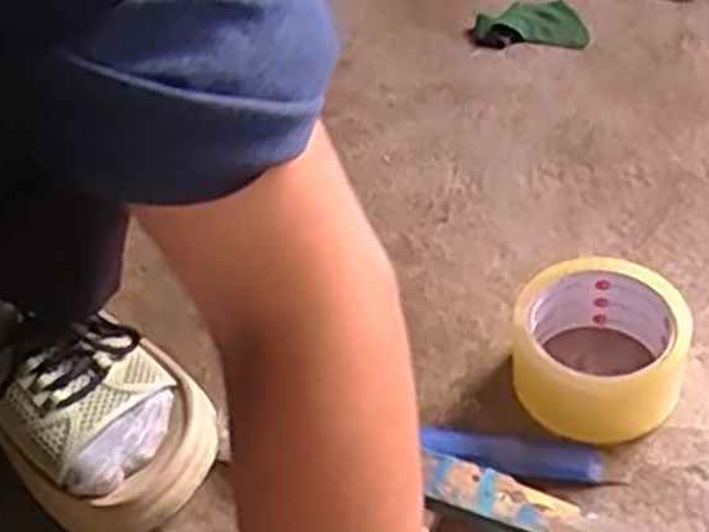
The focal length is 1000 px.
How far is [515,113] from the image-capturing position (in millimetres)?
732

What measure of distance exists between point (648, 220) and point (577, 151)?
0.08m

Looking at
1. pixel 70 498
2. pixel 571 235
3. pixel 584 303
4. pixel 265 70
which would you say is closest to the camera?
pixel 265 70

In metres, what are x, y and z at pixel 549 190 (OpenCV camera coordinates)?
(0.135, -0.053, 0.685)

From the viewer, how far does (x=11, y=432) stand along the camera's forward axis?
537 millimetres

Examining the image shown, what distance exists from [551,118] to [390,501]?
50.8cm

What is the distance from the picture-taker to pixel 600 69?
0.78 meters

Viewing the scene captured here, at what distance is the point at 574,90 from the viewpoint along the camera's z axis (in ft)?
2.50

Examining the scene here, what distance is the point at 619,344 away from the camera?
0.59m

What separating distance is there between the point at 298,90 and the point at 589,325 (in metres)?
0.38

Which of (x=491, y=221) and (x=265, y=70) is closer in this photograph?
(x=265, y=70)

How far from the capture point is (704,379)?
0.56 m

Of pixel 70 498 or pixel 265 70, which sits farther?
pixel 70 498

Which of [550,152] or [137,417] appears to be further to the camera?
[550,152]

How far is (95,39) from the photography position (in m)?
0.23

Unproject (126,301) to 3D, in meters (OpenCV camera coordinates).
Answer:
(-0.152, 0.024, 0.671)

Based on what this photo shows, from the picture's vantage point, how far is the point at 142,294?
667 mm

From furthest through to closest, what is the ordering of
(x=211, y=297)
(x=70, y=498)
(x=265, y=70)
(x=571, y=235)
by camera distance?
(x=571, y=235) > (x=70, y=498) > (x=211, y=297) > (x=265, y=70)

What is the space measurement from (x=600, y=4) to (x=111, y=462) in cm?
55.8

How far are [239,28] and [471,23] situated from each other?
24.48 inches

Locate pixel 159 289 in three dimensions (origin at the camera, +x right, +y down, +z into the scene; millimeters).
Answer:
(-128, 15, 659)

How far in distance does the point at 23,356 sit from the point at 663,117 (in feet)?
1.54

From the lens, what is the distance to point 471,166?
2.314ft
